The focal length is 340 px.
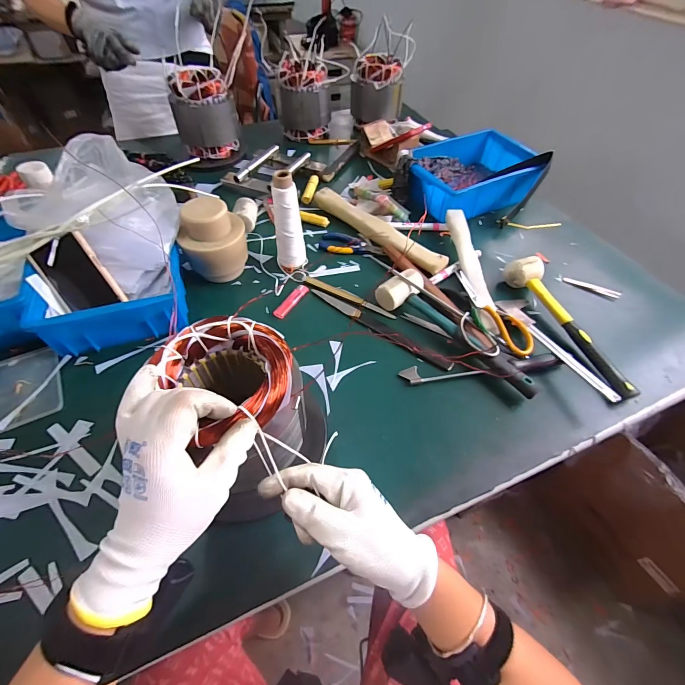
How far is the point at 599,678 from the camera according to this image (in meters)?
0.890

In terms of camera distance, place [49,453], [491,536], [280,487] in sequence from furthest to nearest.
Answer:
[491,536] → [49,453] → [280,487]

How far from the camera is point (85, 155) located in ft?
1.689

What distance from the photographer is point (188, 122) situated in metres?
0.844

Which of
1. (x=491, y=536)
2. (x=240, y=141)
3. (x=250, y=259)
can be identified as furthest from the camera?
(x=491, y=536)

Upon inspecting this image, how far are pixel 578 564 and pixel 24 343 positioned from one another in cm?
147.3

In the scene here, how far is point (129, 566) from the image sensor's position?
8.97 inches

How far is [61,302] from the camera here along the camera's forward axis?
1.701 feet

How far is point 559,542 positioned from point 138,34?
1925 millimetres

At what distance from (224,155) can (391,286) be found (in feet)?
2.177

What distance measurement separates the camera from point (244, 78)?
1506mm

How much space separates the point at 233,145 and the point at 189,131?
113 millimetres

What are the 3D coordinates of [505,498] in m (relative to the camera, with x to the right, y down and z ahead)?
(0.570, 0.545, 1.190)

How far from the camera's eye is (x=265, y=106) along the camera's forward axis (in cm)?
162.2

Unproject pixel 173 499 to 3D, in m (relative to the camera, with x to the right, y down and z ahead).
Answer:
(-0.117, 0.110, 0.238)

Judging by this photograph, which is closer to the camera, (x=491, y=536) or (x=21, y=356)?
(x=21, y=356)

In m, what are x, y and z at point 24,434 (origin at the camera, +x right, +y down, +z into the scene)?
(-0.414, 0.120, 0.445)

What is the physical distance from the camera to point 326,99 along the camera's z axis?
3.136ft

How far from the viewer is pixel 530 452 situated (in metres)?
0.455

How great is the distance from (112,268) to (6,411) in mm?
237

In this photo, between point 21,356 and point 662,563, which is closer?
point 21,356

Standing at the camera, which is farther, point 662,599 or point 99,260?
point 662,599

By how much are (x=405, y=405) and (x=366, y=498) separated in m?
0.227
